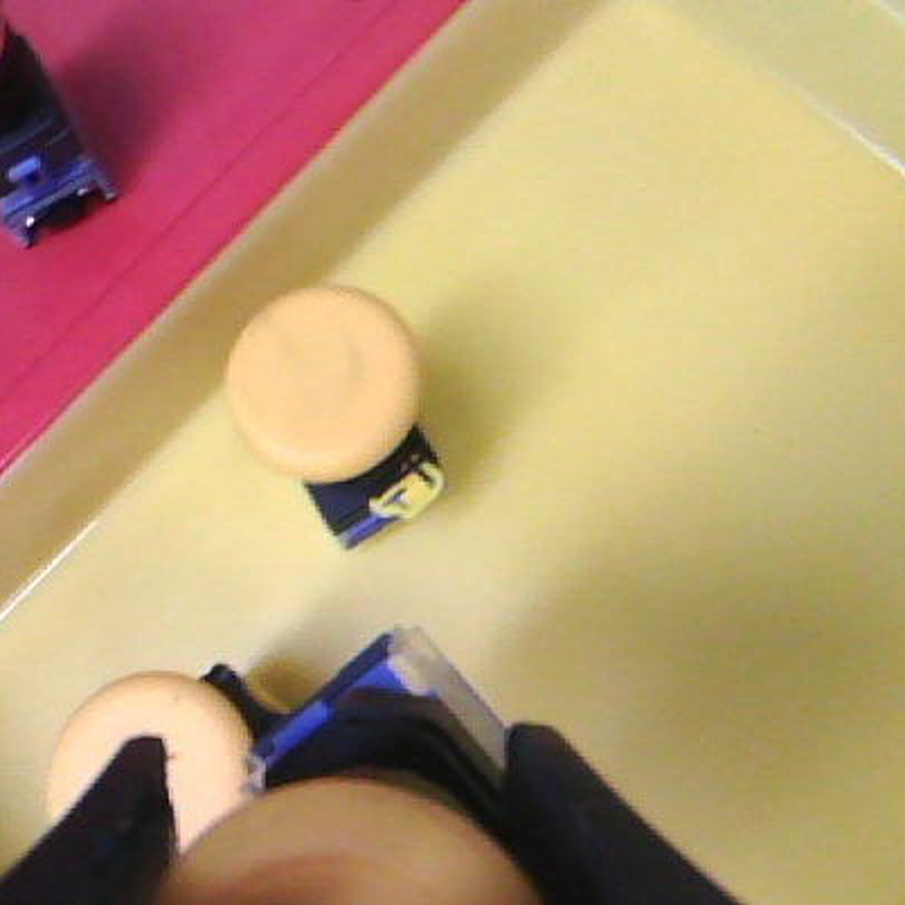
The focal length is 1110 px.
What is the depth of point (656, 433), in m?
0.270
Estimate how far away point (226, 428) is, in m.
0.288
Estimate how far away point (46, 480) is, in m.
0.272
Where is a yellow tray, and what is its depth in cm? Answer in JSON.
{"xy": [717, 257], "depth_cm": 27.7}
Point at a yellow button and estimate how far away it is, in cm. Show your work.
Position in the image: (323, 377)
Edge pixels: (255, 451), (392, 314)
Span in pixels = sqrt((392 - 255)^2 + (451 - 314)^2) = 194 px
True span ≈ 3.7 cm
Distance from the camera = focal length * true span / span in pixels = 1110 * 3.7 / 194 = 21.2 cm
